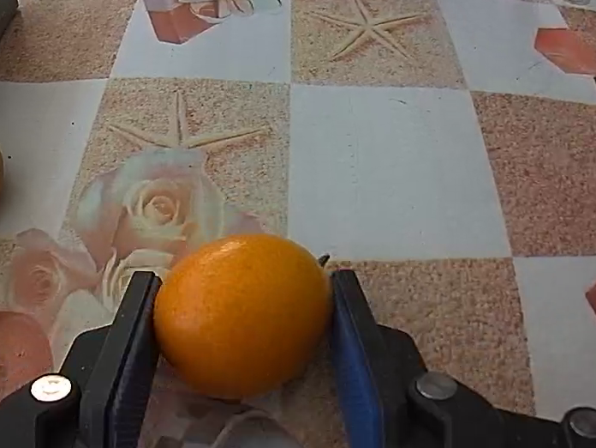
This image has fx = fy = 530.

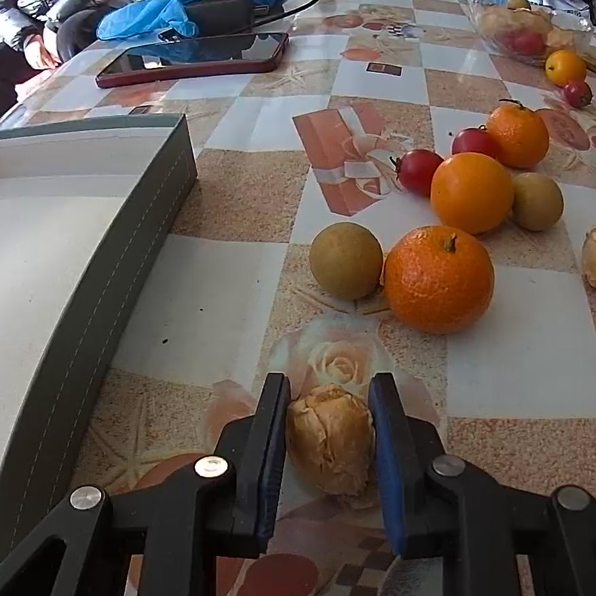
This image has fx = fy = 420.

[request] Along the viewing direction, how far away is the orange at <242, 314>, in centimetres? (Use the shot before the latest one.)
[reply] 9.4 cm.
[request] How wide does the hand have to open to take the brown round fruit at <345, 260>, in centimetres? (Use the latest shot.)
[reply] 2.6 cm.
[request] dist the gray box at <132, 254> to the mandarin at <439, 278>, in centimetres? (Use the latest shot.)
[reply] 10.7 cm.
